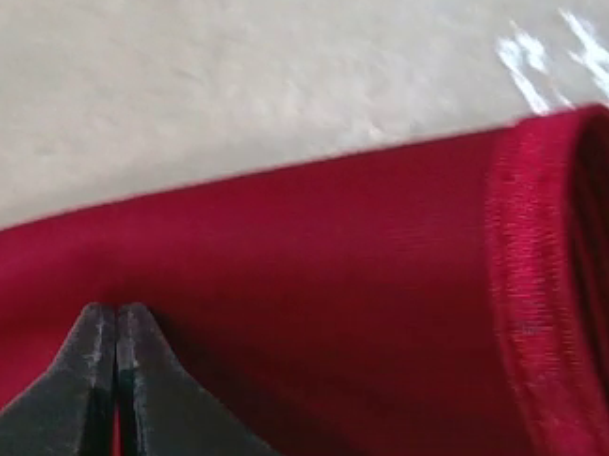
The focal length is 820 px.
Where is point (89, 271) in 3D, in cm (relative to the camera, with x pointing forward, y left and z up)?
(15.1, 4.1, -0.8)

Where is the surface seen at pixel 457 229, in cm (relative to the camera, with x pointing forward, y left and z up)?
(11.6, -2.0, 0.0)

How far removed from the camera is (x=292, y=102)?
14.2 centimetres

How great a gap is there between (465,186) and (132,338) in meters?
0.05

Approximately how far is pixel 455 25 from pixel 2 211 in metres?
0.11

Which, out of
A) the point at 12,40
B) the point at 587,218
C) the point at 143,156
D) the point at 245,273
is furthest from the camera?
the point at 12,40

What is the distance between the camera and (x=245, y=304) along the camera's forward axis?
135 mm

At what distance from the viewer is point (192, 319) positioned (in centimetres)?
14.2

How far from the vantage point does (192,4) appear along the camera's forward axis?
154 millimetres

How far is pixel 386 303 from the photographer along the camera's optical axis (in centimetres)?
12.2

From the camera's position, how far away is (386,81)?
0.13 m

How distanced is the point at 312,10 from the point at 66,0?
64 mm

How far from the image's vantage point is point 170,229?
14.1cm

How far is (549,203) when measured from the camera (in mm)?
108

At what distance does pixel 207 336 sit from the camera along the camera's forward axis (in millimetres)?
143

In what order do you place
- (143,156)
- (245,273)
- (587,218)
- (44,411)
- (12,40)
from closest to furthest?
(44,411)
(587,218)
(245,273)
(143,156)
(12,40)

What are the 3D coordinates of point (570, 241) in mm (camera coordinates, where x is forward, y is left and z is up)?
(109, -32, -2)

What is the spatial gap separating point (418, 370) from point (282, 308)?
2.2cm

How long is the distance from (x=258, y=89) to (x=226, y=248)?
30 millimetres

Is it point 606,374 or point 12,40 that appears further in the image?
point 12,40

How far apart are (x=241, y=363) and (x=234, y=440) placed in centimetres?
5.7

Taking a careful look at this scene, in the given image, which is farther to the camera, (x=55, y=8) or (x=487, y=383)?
(x=55, y=8)

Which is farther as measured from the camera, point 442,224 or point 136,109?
point 136,109
